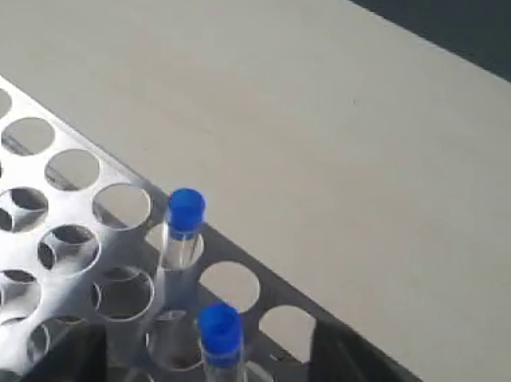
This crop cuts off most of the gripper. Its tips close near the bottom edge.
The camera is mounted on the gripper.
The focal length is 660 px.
[INFO] the tube near (x=219, y=331) distance from fingertips: 6.1 cm
